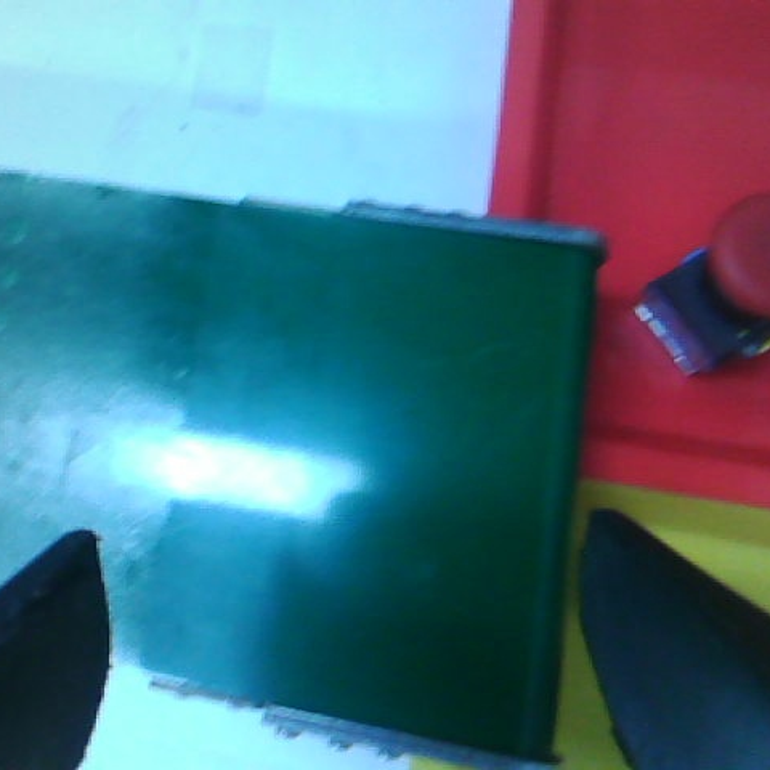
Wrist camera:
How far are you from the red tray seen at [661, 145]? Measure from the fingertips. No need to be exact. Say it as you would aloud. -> twenty-five centimetres
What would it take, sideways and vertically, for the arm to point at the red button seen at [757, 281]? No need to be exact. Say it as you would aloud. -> eleven centimetres right / two centimetres up
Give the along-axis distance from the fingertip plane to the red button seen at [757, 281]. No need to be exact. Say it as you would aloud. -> eleven centimetres
